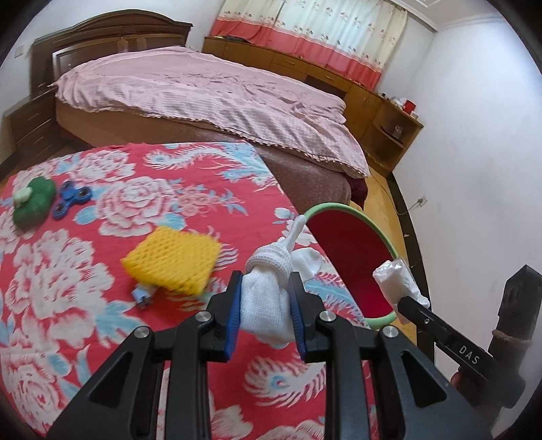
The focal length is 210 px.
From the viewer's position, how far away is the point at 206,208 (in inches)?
10.56

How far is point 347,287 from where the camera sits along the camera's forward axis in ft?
1.578

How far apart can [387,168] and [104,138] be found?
2.586 m

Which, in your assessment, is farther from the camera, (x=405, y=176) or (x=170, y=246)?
(x=405, y=176)

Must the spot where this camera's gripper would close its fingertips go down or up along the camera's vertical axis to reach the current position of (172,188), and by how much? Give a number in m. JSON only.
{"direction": "up", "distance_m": 0.086}

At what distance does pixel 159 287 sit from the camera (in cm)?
18.0

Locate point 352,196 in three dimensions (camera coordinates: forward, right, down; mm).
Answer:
(762, 326, -108)

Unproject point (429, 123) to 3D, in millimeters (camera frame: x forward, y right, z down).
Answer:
(1454, 1643, -1029)

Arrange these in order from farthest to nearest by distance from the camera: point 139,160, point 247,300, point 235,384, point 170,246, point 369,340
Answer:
1. point 139,160
2. point 170,246
3. point 235,384
4. point 247,300
5. point 369,340

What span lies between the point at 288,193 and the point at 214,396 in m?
0.634

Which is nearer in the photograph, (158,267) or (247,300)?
(247,300)

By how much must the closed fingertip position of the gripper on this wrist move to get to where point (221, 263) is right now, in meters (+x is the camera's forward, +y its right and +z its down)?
(0.092, -0.052, 0.009)

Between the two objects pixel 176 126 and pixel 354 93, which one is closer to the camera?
pixel 176 126

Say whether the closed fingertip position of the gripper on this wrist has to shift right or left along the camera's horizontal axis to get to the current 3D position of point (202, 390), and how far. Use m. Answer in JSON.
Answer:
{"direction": "left", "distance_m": 0.019}

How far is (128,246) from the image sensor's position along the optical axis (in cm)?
19.5

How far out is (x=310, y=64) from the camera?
2157 mm

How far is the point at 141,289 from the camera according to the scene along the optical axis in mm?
155

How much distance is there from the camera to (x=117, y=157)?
10.90 inches

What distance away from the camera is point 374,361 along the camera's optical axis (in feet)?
0.199

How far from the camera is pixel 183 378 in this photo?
0.146ft

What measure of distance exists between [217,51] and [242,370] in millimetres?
3502

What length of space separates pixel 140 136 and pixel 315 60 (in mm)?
2838

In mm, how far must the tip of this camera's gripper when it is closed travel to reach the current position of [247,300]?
32

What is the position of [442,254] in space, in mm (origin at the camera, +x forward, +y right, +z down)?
(965, 1098, 192)

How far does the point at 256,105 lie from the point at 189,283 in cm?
75.8

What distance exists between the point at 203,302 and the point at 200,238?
6.5 centimetres

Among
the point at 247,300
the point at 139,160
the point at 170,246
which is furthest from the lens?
the point at 139,160
